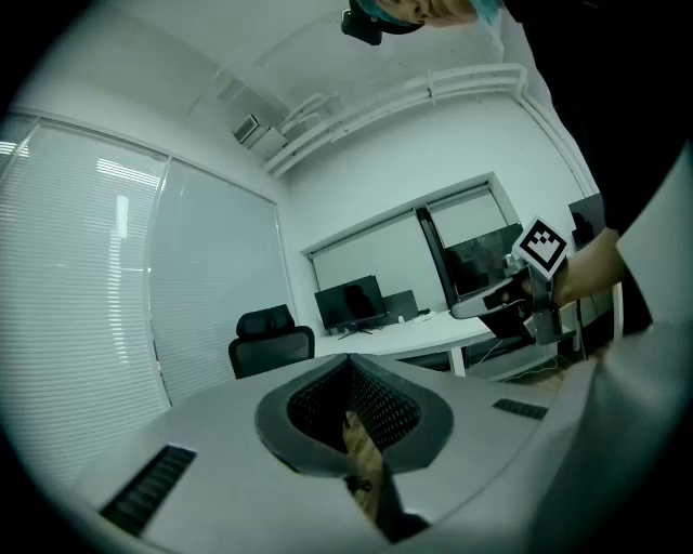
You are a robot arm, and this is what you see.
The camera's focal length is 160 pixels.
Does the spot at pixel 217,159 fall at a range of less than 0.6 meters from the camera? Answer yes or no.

No.

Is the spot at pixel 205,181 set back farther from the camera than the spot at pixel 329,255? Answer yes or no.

No.

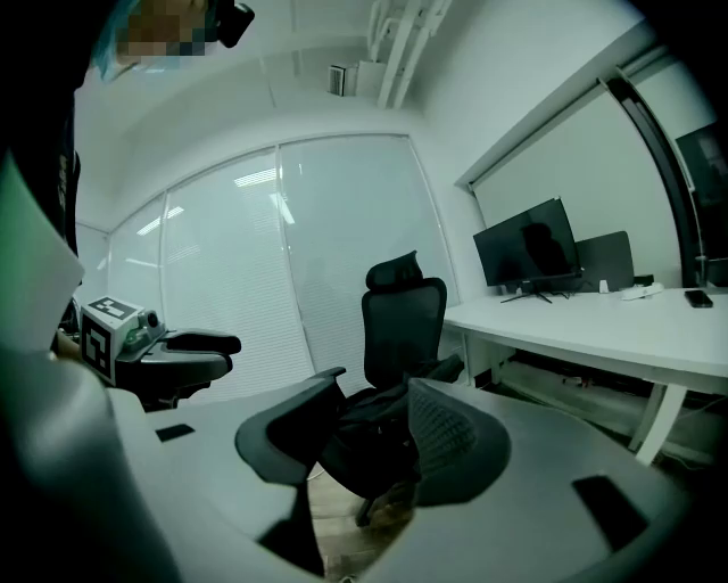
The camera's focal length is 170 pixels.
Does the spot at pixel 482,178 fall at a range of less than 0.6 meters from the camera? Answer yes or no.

No.

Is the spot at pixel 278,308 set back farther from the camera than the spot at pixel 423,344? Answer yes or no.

Yes.

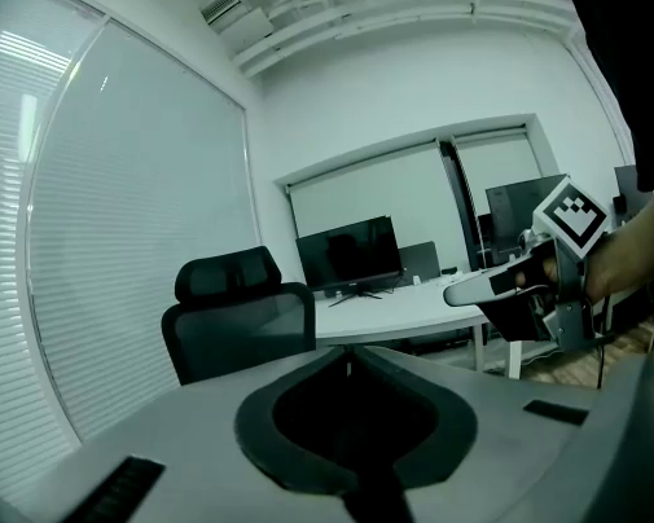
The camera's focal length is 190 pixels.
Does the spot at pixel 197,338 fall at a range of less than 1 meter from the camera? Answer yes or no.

Yes.

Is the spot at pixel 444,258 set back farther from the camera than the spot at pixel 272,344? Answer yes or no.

Yes.

